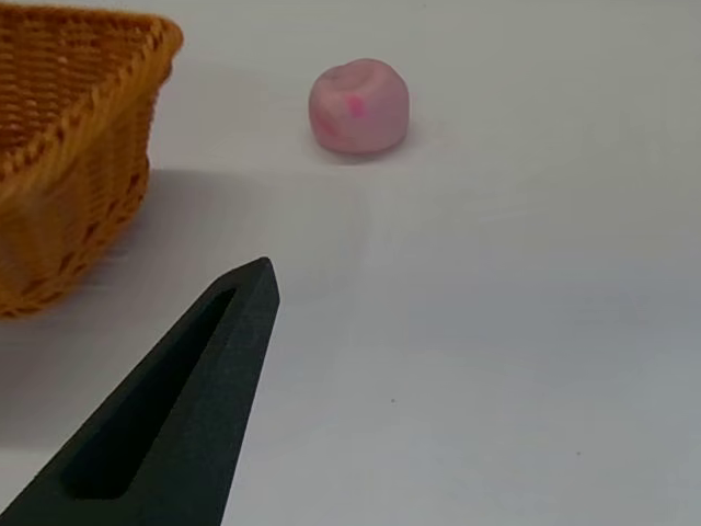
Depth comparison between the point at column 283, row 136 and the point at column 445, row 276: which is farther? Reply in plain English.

That would be the point at column 283, row 136.

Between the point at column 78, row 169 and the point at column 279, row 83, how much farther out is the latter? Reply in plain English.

8.4 inches behind.

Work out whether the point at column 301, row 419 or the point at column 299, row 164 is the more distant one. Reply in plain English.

That would be the point at column 299, row 164.

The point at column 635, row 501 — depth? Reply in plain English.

It's roughly 10.1 inches from the lens.

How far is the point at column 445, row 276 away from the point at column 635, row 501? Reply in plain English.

It's about 6.1 inches.

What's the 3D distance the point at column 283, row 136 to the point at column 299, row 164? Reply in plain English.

Estimated: 1.5 inches.

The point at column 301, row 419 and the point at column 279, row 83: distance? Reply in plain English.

I get 12.5 inches.

